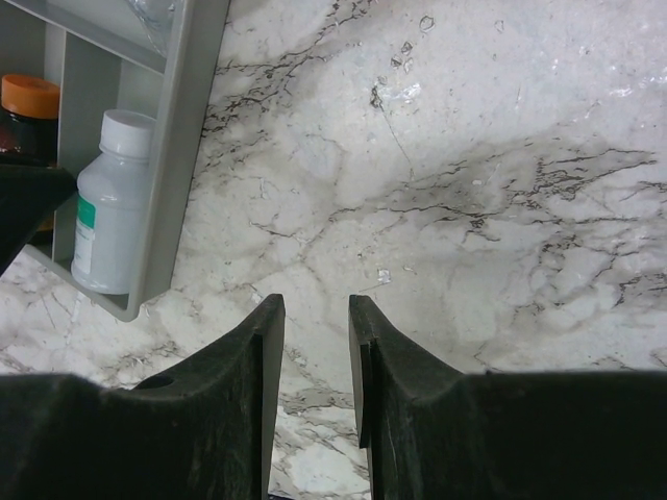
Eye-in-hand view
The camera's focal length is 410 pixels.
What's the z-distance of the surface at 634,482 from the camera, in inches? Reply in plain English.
Seen from the camera, the surface at 634,482 lies at a depth of 1.2in.
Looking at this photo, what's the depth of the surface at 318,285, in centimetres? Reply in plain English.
Measured from the camera, the surface at 318,285 is 22.4cm away.
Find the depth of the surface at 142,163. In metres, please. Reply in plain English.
Measured from the camera, the surface at 142,163 is 0.219m away.
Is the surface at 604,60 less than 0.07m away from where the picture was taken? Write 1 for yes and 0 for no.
0
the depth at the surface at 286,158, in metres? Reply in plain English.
The estimated depth of the surface at 286,158 from the camera is 0.211m.
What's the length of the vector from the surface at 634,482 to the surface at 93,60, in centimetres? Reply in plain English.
The 3D distance between the surface at 634,482 and the surface at 93,60 comes to 27.4cm.
